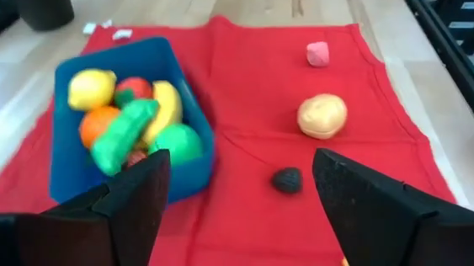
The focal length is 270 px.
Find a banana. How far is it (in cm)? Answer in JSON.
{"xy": [167, 96], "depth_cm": 29.7}
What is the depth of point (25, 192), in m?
0.268
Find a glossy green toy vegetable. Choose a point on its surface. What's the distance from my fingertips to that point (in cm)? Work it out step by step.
Where the fingertips would meet: pixel (236, 164), depth ~ 11.0 cm
Glossy green toy vegetable: pixel (114, 144), depth ~ 23.1 cm
Forward = object depth - fingertip depth = 23.1 - 11.0 = 12.1 cm
Right of the fingertips ~ -9.2 cm
Down from the fingertips ~ 0.4 cm
Distance = sqrt(forward**2 + right**2 + down**2) = sqrt(12.1**2 + (-9.2)**2 + 0.4**2) = 15.2 cm
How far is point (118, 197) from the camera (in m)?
0.070
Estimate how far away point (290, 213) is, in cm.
23.1
